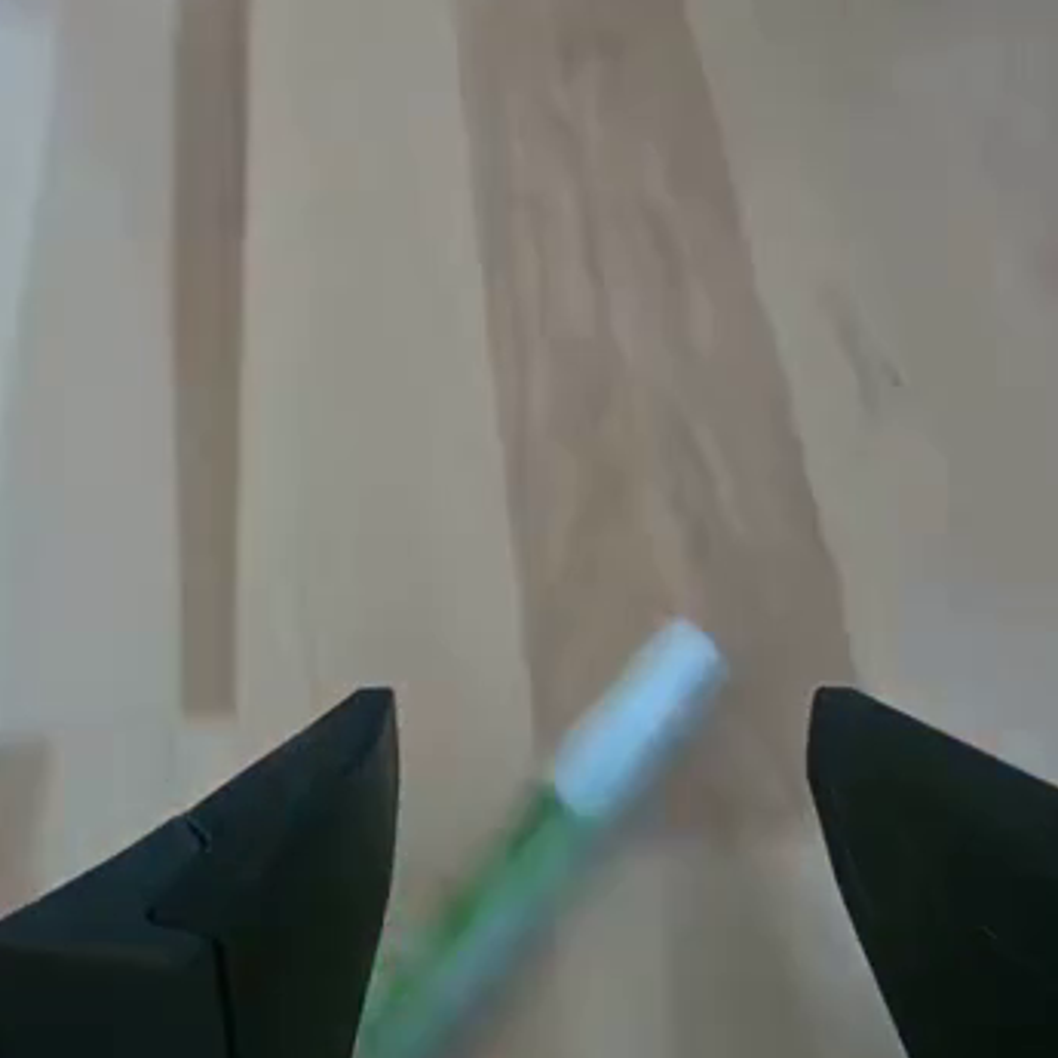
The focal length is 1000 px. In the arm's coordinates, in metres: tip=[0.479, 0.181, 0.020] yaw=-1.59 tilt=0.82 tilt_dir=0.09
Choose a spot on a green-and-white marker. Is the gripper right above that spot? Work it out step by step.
Green-and-white marker: at (427, 989)
Spot straight below the gripper: (610, 766)
Offset right in the picture ~ -0.022 m
Offset up in the picture ~ -0.026 m
Picture right, in the arm's axes = (cos(yaw), sin(yaw)) = (cos(-1.59), sin(-1.59)) = (-0.019, -1.000)
Picture up, in the arm's axes = (-sin(yaw), cos(yaw)) = (1.000, -0.019)
Move = offset right * picture right + offset up * picture up = -0.022 * (-0.019, -1.000) + (-0.026) * (1.000, -0.019) = (-0.026, 0.022) m
Target = tip + move = (0.479, 0.181) + (-0.026, 0.022) = (0.453, 0.203) m
Length of the move = sqrt((-0.026)**2 + 0.022**2) = 0.034 m
Lined up (within 0.02 m)? 0.034 >= 0.02, so no
